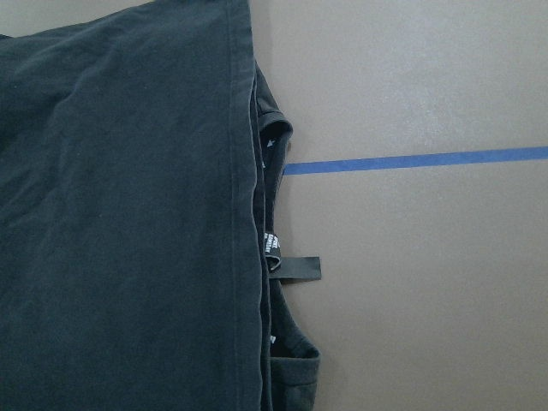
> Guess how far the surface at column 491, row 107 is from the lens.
Approximately 12.1 inches.
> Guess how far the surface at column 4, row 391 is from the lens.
Approximately 11.2 inches.
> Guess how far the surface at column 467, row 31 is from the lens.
Approximately 13.3 inches.
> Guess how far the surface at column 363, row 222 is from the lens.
Approximately 11.5 inches.
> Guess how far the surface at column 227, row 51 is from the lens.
Approximately 14.4 inches.
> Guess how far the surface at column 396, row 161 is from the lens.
Approximately 12.0 inches.
